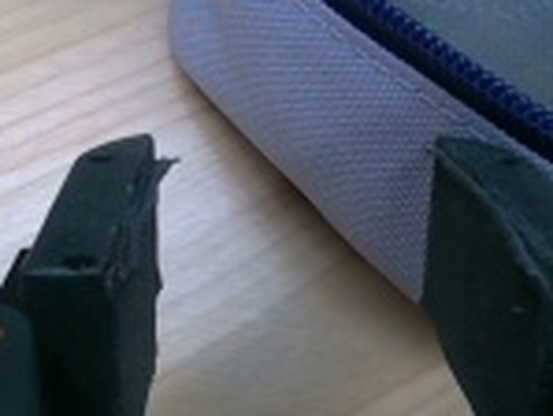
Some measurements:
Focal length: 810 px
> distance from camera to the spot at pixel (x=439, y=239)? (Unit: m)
around 0.095m
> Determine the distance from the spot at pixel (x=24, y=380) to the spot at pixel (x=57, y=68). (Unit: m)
around 0.100m
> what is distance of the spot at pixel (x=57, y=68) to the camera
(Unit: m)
around 0.151m
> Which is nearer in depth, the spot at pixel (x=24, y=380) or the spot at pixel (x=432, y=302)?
the spot at pixel (x=24, y=380)
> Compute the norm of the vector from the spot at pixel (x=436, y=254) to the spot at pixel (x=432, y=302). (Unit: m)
around 0.007m
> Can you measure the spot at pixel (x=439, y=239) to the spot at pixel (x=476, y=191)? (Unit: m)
around 0.011m
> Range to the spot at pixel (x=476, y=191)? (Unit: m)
around 0.085m
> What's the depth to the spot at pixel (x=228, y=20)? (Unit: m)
around 0.131m
